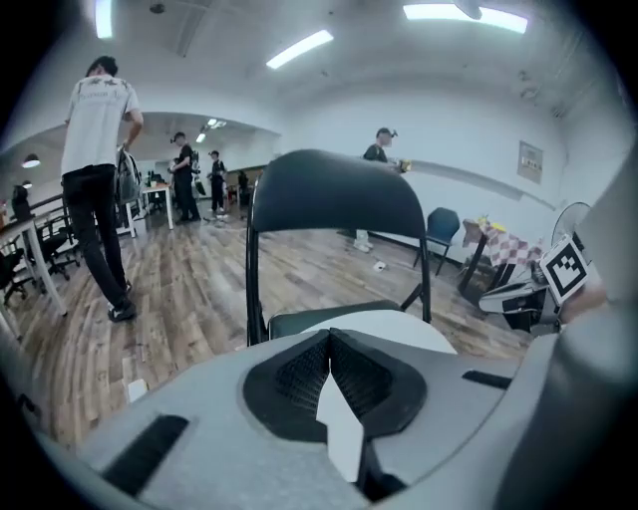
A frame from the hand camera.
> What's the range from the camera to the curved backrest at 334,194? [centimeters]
Depth: 28.7 centimeters.
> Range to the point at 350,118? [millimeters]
Roughly 2243 millimeters.
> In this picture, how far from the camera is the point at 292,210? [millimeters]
Somewhere near 262 millimeters.
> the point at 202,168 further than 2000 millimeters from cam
yes
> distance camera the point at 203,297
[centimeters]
Looks like 82.8 centimeters.
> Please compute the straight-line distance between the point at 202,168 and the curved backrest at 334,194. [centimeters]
It comes to 748.7 centimeters.
